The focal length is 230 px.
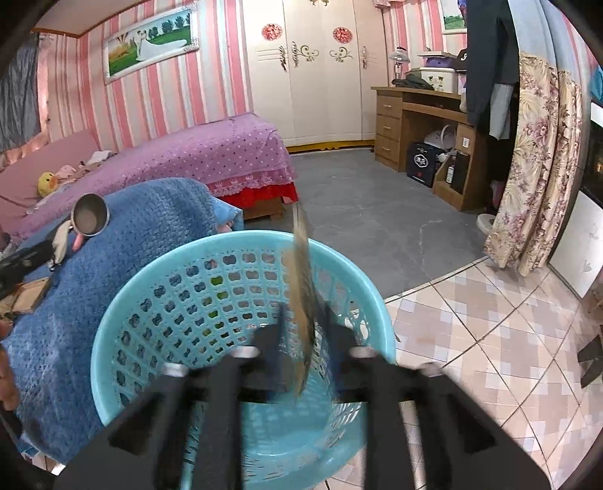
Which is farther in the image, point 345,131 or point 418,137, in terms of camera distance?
point 345,131

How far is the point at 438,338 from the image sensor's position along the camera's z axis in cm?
61.6

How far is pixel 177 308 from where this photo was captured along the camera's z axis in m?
0.241

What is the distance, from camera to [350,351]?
8.0 cm

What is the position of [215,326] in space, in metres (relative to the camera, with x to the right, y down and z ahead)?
(-0.120, 0.109, 0.290)

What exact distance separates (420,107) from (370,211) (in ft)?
2.969

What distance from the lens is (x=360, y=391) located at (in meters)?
0.064

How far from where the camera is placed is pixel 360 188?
61.19 inches

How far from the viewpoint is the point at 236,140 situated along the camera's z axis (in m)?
0.925

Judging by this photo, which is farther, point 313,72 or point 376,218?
point 313,72

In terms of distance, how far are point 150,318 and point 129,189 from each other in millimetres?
377

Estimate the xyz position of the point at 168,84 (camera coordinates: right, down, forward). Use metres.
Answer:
(-1.644, -1.986, 1.959)

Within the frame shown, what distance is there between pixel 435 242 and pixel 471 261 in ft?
0.683

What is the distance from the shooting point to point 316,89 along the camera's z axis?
2021 millimetres

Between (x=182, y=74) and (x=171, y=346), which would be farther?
(x=182, y=74)

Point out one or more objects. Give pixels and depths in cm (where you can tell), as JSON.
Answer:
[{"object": "flat patterned wrapper", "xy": [302, 290]}, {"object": "light blue plastic basket", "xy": [158, 302], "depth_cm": 21.8}]

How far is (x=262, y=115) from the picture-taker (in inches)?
80.99

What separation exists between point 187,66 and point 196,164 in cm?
225.7
